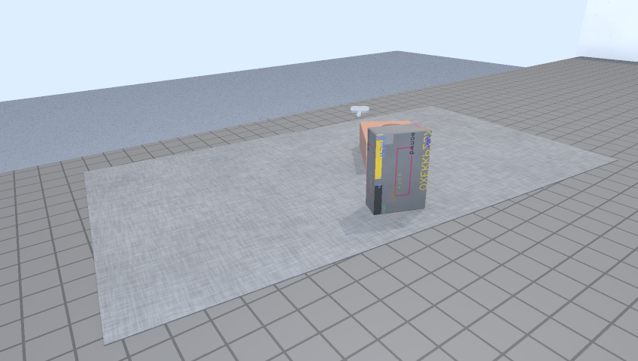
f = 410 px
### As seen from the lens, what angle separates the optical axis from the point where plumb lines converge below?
66°

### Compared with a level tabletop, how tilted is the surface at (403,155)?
90°

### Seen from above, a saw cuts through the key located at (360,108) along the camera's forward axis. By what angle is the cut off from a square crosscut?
81°

